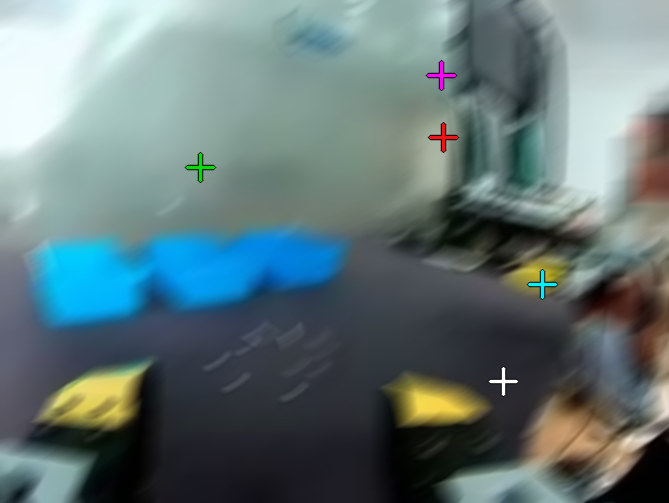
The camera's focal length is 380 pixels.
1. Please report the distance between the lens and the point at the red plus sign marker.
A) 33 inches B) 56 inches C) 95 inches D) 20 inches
B
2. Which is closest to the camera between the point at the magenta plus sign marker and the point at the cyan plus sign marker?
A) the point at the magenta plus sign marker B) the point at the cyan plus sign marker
B
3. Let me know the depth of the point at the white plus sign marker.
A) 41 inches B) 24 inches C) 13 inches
C
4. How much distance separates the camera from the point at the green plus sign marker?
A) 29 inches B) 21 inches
A
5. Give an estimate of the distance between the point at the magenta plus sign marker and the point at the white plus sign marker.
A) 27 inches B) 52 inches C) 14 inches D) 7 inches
B
